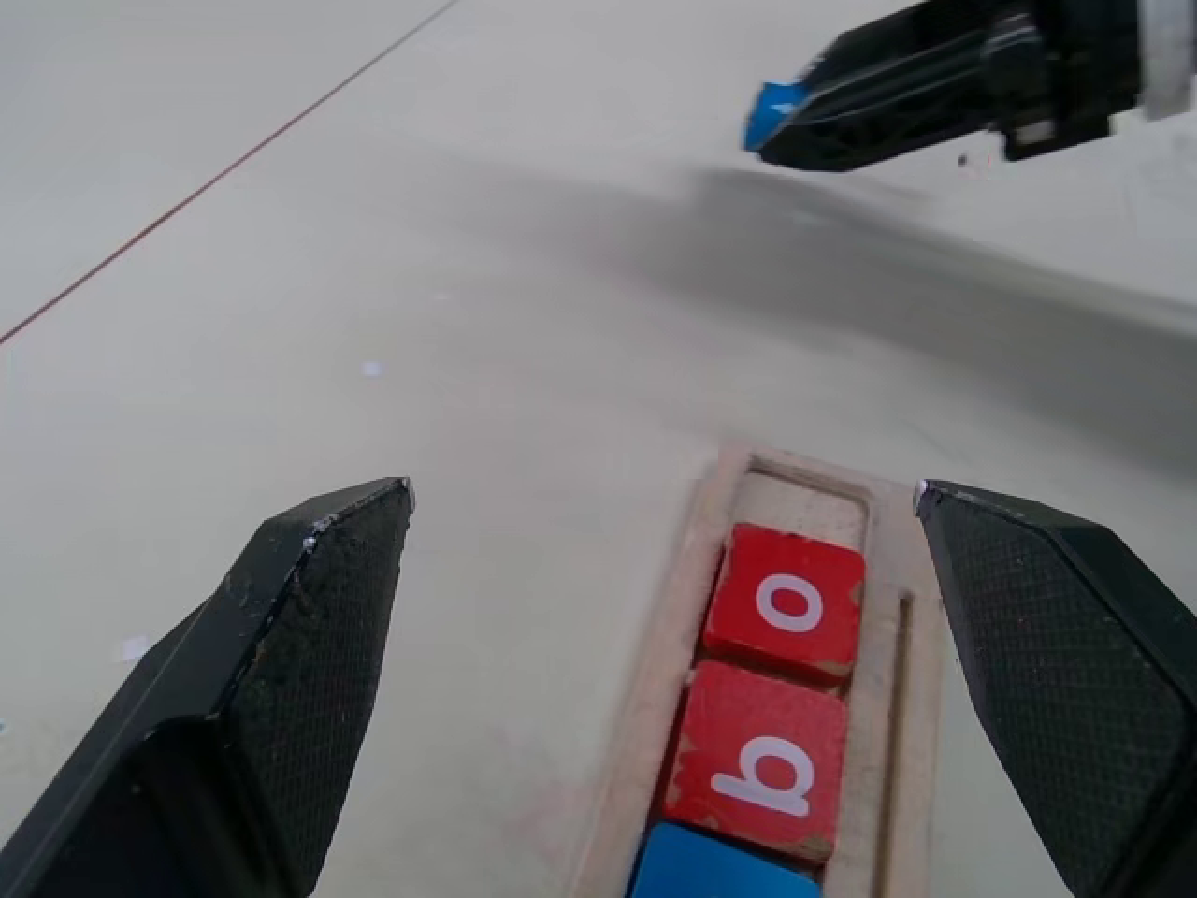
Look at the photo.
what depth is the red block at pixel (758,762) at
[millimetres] 139mm
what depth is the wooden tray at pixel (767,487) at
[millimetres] 191mm
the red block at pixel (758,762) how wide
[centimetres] 3.0cm
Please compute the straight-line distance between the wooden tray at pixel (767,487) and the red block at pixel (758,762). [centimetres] 7.3cm
